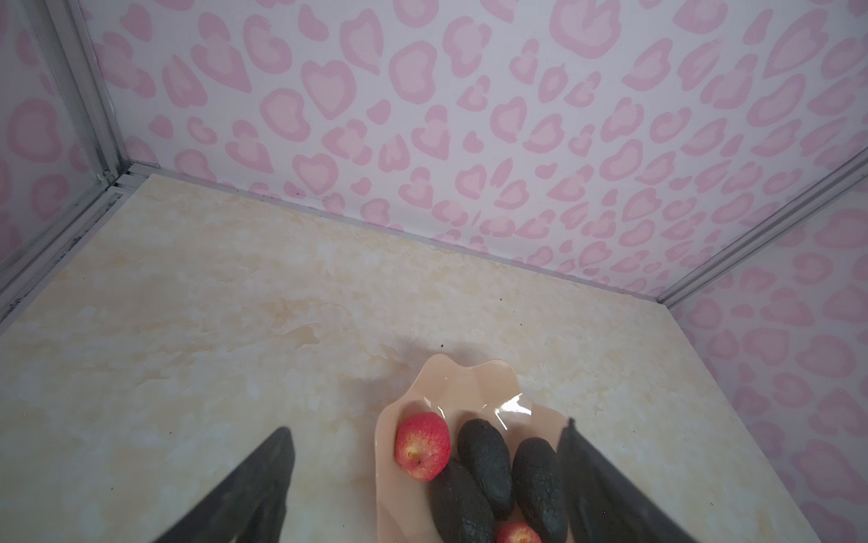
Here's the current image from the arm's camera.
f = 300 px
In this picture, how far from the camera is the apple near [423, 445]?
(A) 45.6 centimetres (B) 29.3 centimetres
(B) 29.3 centimetres
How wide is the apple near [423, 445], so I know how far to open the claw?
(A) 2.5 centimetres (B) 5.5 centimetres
(B) 5.5 centimetres
